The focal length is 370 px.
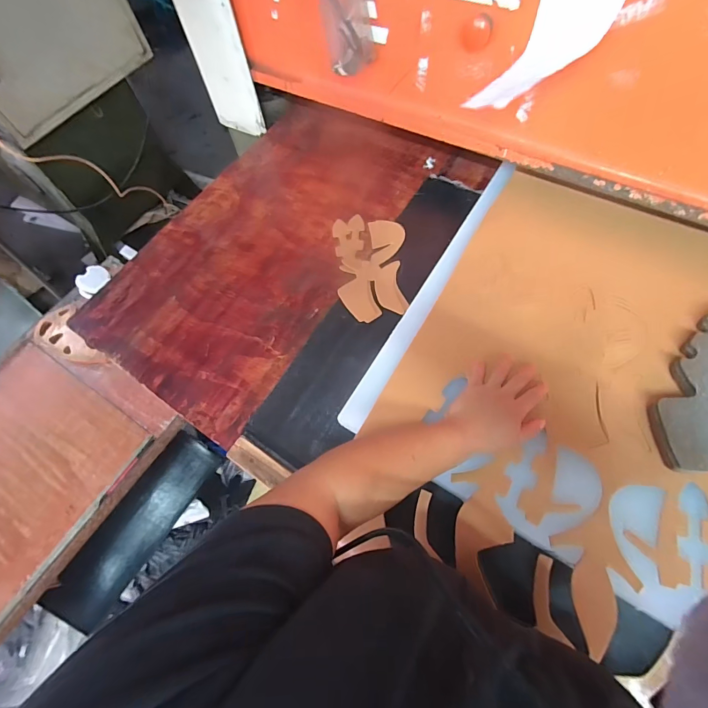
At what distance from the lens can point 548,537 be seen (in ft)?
1.380

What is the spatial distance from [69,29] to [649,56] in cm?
154.8

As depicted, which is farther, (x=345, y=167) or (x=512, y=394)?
(x=345, y=167)

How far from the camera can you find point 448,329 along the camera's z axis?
527mm

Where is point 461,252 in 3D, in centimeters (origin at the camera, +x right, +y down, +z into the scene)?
(16.8, -16.0, 58.2)

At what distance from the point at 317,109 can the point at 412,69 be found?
303 mm

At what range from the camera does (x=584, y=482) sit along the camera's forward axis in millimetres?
439

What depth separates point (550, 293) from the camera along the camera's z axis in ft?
1.783

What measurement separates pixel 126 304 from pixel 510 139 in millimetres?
707

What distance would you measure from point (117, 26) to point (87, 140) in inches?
15.29

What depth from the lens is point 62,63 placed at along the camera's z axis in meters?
1.145

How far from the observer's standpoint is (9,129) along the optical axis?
1110mm

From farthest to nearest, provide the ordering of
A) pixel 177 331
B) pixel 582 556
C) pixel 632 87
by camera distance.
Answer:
pixel 177 331 → pixel 632 87 → pixel 582 556

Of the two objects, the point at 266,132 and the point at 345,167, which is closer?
the point at 345,167

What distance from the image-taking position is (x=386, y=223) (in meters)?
0.678

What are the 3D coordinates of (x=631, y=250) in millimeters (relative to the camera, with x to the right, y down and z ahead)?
(418, -157, 563)

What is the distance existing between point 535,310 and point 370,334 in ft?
0.792

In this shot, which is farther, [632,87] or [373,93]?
[373,93]

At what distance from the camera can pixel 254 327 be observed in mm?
620

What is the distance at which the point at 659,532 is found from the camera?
0.411 metres

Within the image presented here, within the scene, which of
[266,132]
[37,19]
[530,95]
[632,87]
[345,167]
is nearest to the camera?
[632,87]

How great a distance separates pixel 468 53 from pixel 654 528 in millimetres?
654

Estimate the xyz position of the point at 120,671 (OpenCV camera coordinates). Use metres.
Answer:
(-0.095, 0.129, 0.149)
